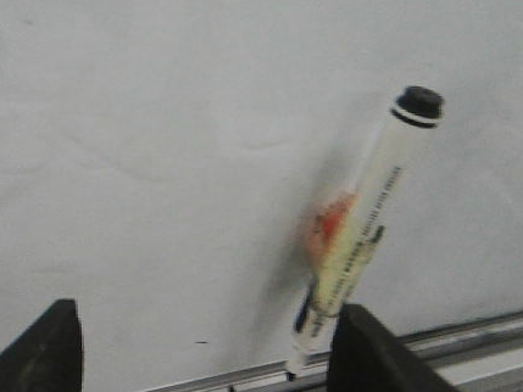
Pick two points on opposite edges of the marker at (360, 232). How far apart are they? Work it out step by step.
Physical span ≈ 1.5 cm
Endpoints: (340, 222), (378, 242)
Apparent span = √((378 - 340)² + (242 - 222)²) = 43 px
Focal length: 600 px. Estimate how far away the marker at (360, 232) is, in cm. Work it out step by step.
Distance from the camera = focal length · physical span / apparent span = 600 · 1.5 / 43 = 20.9 cm
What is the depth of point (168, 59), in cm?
17.0
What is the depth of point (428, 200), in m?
0.252
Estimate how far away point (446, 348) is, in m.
0.332
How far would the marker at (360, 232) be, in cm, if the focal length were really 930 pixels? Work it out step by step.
Distance from the camera = focal length · physical span / apparent span = 930 · 1.5 / 43 = 32.4 cm
